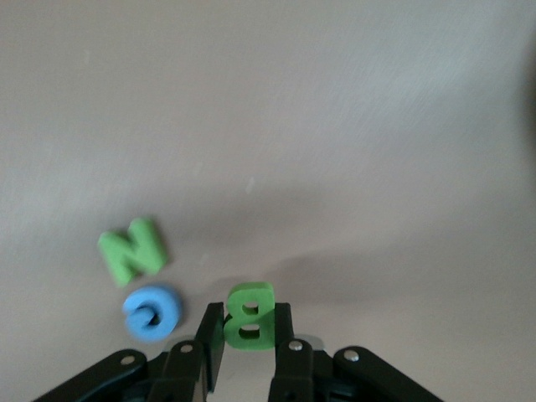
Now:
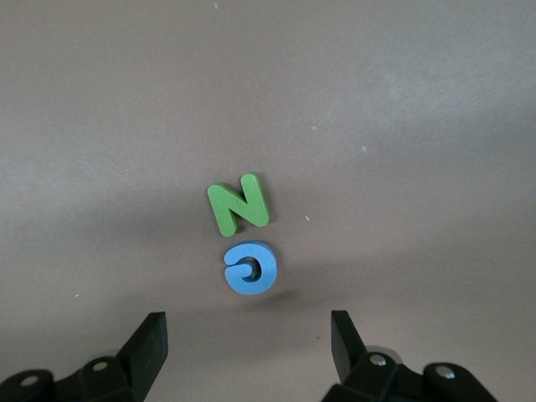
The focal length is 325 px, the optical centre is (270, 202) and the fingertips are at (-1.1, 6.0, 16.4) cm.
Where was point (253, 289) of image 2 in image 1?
[154, 335]
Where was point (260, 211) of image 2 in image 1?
[154, 256]
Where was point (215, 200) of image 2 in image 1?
[107, 250]
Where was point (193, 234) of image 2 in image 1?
[90, 285]
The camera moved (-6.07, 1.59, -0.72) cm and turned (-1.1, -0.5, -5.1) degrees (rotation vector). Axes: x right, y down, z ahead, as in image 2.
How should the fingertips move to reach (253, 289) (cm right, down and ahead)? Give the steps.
Match in image 1: (154, 335)
Lens distortion: small
Corrected for the turn = (154, 335) rotated by (1.1, 0.5, 5.1) degrees = (147, 317)
Disparity in x = 147 − 253 = -106 px
Pixels from centre = 147 − 270 = -123 px
Depth = (focal length × move right − pixels from centre × move ahead) / disparity = (325 × (-6.07) − (-123) × (-0.72)) / (-106) = (-1972.75 − 88.56) / (-106) = -2061.31 / (-106) = 19.4 cm
Right of the camera = (x − centre x) × depth / focal length = (253 − 270) × 19.4 / 325 = -1.0 cm
Down from the camera = (y − centre y) × depth / focal length = (289 − 202) × 19.4 / 325 = 5.2 cm
From the fingertips = (right, down, depth) − fingertips = (-1.0, 5.2, 19.4) − (-1.1, 6.0, 16.4) = (0.1, -0.8, 3.0) cm
Between the fingers? no
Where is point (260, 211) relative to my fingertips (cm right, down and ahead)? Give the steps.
Match in image 1: (154, 256)
Lens distortion: small
Corrected for the turn = (154, 256) rotated by (1.1, 0.5, 5.1) degrees = (153, 239)
Disparity in x = 153 − 260 = -107 px
Pixels from centre = 153 − 270 = -117 px
Depth = (focal length × move right − pixels from centre × move ahead) / disparity = (325 × (-6.07) − (-117) × (-0.72)) / (-107) = (-1972.75 − 84.24) / (-107) = -2056.99 / (-107) = 19.2 cm
Right of the camera = (x − centre x) × depth / focal length = (260 − 270) × 19.2 / 325 = -0.6 cm
Down from the camera = (y − centre y) × depth / focal length = (211 − 202) × 19.2 / 325 = 0.5 cm
From the fingertips = (right, down, depth) − fingertips = (-0.6, 0.5, 19.2) − (-1.1, 6.0, 16.4) = (0.5, -5.5, 2.8) cm
Between the fingers? no
